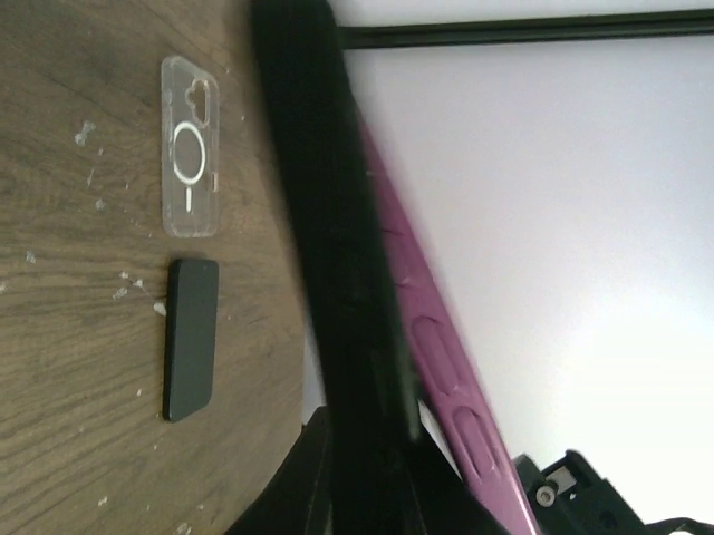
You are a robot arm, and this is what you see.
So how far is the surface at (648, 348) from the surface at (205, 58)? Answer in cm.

about 79 centimeters

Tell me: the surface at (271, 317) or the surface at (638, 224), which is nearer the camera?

the surface at (271, 317)

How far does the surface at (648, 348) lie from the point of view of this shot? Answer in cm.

about 73 centimeters

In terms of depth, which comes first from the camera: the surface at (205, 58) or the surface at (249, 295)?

the surface at (205, 58)

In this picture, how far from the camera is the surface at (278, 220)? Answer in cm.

about 63 centimeters

